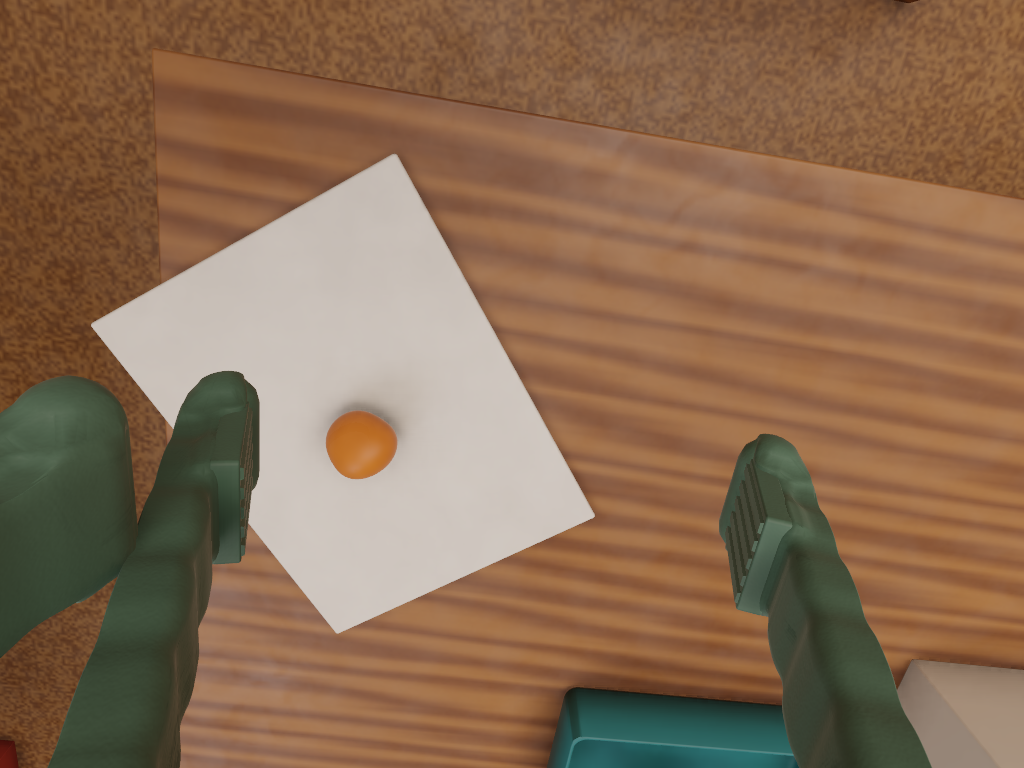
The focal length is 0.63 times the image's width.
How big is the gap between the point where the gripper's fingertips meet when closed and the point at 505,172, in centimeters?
25.4

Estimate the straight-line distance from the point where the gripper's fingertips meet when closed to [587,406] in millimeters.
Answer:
272

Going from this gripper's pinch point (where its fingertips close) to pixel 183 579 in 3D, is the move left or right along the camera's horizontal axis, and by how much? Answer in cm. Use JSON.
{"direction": "left", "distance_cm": 4.8}

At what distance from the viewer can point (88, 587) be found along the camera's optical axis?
96 millimetres

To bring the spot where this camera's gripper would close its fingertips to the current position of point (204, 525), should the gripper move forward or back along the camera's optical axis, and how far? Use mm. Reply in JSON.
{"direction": "back", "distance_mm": 59}

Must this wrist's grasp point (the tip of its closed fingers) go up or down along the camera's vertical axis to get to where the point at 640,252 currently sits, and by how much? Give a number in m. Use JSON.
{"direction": "up", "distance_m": 0.101}

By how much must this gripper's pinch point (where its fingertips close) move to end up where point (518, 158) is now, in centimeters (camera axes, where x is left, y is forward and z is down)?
(-0.7, 20.6, -15.2)

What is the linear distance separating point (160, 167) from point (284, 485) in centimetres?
21.4

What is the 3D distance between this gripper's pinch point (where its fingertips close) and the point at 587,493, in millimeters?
303

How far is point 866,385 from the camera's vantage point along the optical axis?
0.445 m

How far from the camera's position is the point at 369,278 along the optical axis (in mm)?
400

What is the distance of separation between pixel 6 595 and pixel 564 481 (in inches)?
15.40

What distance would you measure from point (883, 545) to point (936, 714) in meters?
0.141

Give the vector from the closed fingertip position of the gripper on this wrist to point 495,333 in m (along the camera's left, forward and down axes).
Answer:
(0.008, 0.245, -0.052)

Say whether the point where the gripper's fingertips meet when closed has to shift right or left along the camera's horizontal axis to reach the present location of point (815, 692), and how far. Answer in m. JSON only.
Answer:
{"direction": "right", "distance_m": 0.052}

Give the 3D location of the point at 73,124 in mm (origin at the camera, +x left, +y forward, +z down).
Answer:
(722, 1073, -427)

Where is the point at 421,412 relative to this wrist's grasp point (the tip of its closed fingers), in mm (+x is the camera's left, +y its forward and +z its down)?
(57, 259, 0)

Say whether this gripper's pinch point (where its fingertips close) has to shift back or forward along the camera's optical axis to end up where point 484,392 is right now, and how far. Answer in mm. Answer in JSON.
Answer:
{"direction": "forward", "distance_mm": 255}

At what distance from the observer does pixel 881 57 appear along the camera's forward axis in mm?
1085

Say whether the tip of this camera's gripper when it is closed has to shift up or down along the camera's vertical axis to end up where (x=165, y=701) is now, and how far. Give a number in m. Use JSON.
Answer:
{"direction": "down", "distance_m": 0.021}
